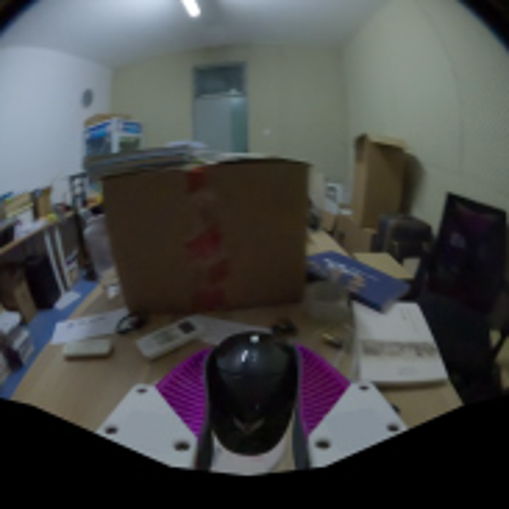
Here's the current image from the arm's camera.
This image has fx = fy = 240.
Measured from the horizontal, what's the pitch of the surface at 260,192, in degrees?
Approx. 90 degrees.
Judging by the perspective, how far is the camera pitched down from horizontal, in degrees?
Approx. 22 degrees.
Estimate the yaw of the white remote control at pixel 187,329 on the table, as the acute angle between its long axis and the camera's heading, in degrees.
Approx. 47 degrees.
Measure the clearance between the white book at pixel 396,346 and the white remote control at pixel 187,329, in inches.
Approx. 11 inches.
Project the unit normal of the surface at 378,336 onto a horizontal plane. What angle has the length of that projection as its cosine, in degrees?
Approx. 89 degrees.
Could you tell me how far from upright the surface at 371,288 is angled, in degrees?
Approx. 84 degrees.
